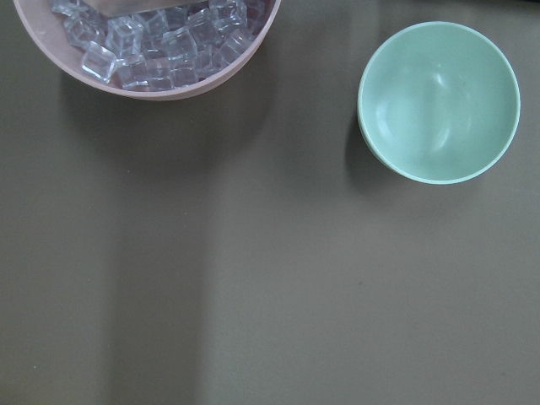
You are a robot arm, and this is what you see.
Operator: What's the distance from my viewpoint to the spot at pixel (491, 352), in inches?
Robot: ~14.8 in.
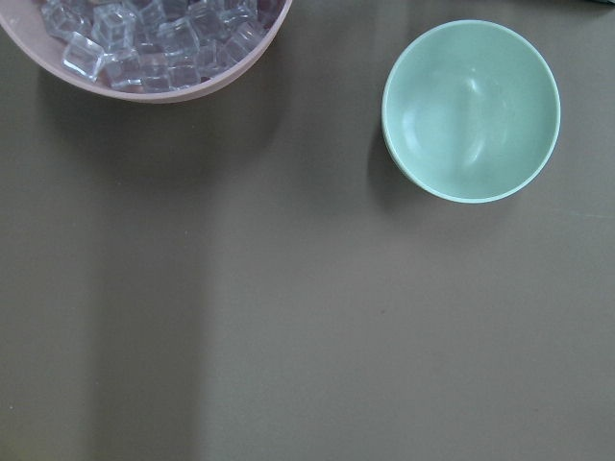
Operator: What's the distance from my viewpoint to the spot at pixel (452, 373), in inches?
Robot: ~15.2 in.
